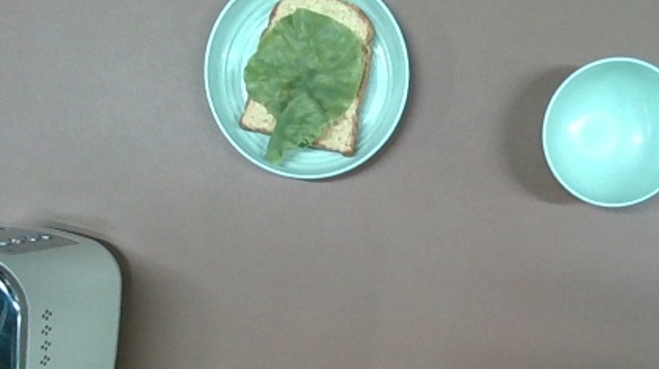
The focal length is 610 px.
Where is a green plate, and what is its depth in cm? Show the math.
Position in the image: (241, 21)
Endpoints: (205, 73), (409, 73)
Span in pixels = 409 - 205 = 204 px
Physical span ~ 19.9 cm
Distance from the camera = focal length * physical span / span in pixels = 610 * 19.9 / 204 = 59.5 cm
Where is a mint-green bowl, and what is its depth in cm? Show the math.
Position in the image: (617, 114)
Endpoints: (616, 58), (616, 207)
Span in pixels = 207 - 58 = 149 px
Physical span ~ 13.6 cm
Distance from the camera = focal length * physical span / span in pixels = 610 * 13.6 / 149 = 55.7 cm
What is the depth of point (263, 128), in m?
0.60
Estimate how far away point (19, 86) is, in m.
0.62
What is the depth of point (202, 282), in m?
0.64
